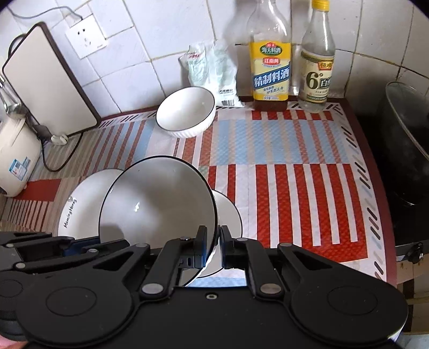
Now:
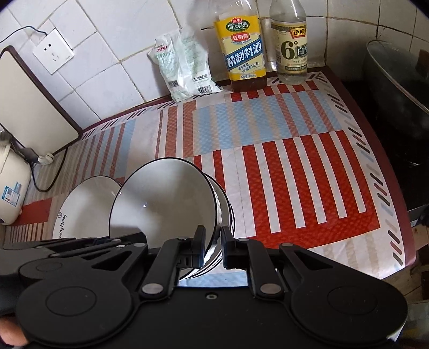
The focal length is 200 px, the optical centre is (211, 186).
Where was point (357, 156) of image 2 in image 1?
[358, 190]
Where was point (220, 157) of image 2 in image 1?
[234, 171]
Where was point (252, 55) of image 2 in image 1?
[279, 79]
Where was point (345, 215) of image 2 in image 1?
[338, 242]
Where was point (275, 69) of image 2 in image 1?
[296, 94]
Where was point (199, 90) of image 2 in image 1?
[222, 102]
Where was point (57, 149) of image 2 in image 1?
[72, 132]
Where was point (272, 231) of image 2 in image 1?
[271, 247]
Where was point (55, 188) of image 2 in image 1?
[66, 170]
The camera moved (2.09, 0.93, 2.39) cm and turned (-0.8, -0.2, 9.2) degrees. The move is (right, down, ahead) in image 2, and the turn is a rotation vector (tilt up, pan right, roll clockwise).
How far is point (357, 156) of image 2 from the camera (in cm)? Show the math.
Same point in image 1: (358, 190)
Lens distortion: too large to triangulate
Depth by eye ≈ 24.9 cm
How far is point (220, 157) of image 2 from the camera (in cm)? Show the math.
Same point in image 1: (234, 171)
Lens distortion: small
With the camera's turn undone = (234, 171) rotated by (0.8, 0.2, -9.2) degrees = (232, 165)
Disparity in x = 232 - 220 = 12 px
Pixels from centre = 232 - 211 = 21 px
Depth = (focal length · move right - pixels from centre · move ahead) / disparity = (200 · 2.09 - 21 · 2.39) / 12 = (418 - 50.19) / 12 = 367.81 / 12 = 30.7 cm
